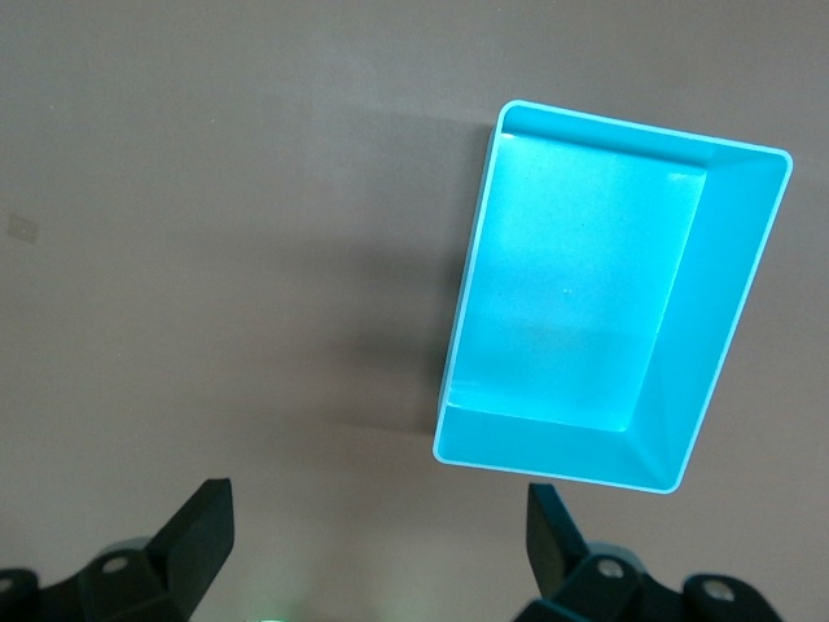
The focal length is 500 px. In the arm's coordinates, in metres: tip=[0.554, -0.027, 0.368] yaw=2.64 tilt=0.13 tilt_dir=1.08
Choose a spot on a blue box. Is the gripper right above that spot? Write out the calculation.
Blue box: pixel (619, 232)
Where the gripper would land: (402, 286)
Offset right in the picture ~ 0.220 m
Offset up in the picture ~ 0.052 m
Picture right, in the arm's axes = (cos(yaw), sin(yaw)) = (cos(2.64), sin(2.64)) = (-0.877, 0.481)
Picture up, in the arm's axes = (-sin(yaw), cos(yaw)) = (-0.481, -0.877)
Move = offset right * picture right + offset up * picture up = 0.220 * (-0.877, 0.481) + 0.052 * (-0.481, -0.877) = (-0.218, 0.060) m
New position = tip + move = (0.554, -0.027) + (-0.218, 0.060) = (0.336, 0.033) m
Length of the move = sqrt((-0.218)**2 + 0.060**2) = 0.226 m
Lined up (within 0.02 m)? 0.226 >= 0.02, so no
